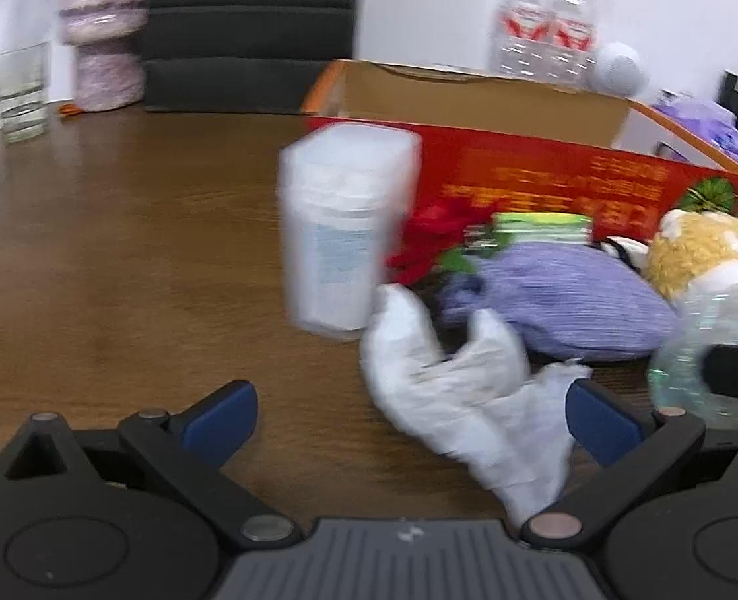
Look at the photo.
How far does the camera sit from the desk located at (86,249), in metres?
0.272 m

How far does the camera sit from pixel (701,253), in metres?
0.213 m

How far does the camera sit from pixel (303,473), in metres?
0.166 m

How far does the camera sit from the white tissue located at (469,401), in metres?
0.167 m

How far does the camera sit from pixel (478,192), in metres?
0.295 m

